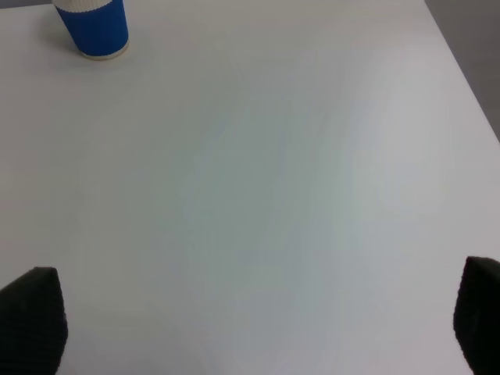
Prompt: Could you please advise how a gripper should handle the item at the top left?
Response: Grip its sides gently and keep it upright.

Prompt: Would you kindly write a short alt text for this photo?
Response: Gripper view of a nearly empty white table with a blue item in one corner.

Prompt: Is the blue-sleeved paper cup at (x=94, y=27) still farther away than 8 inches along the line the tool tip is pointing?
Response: Yes.

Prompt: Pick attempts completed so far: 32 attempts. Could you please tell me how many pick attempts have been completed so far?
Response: 32 attempts.

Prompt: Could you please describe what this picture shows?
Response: A mostly bare white tabletop is seen from above, with a blue cup-like object near the top left and two dark gripper fingers at the lower edges.

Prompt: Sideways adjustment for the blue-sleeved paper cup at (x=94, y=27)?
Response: Left by 6.1 inches.

